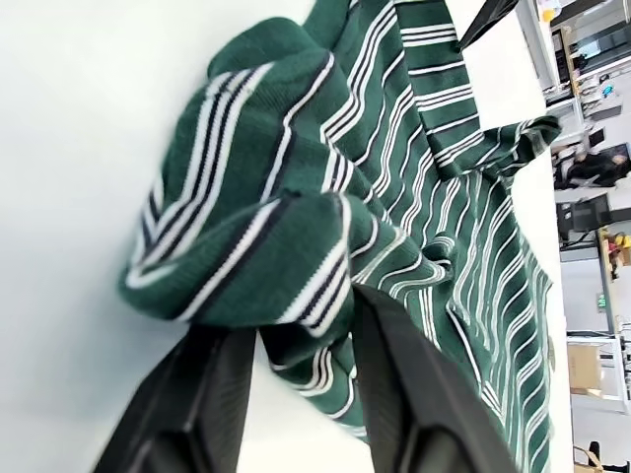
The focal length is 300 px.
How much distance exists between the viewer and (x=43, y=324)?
73 mm

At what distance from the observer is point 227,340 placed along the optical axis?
0.210ft

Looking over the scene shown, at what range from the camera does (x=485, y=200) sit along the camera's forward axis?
0.886 feet

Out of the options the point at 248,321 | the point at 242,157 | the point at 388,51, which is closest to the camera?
the point at 248,321

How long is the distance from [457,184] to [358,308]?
0.196 meters

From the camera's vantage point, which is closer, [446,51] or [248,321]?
[248,321]

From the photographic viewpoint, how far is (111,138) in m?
0.084

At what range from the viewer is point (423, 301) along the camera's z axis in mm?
177

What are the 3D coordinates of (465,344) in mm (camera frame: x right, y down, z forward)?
(102, 59, 201)

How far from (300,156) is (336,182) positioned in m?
0.017

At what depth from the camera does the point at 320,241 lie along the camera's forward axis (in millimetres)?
68

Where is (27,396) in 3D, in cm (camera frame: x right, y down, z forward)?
(-6.8, 3.3, 7.0)

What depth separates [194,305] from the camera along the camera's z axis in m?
0.066

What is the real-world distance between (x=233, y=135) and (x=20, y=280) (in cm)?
6.6

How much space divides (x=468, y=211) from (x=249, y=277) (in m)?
0.228

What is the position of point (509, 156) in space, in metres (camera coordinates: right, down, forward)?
(0.177, -0.091, 0.271)

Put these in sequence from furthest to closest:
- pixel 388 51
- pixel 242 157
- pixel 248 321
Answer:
1. pixel 388 51
2. pixel 242 157
3. pixel 248 321

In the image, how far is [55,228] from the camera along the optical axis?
3.00 inches

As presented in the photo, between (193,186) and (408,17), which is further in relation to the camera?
(408,17)

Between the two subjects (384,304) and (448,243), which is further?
(448,243)

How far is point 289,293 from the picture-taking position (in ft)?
0.218

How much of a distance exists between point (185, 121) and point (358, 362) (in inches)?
3.38

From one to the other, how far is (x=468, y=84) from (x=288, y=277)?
0.237 m
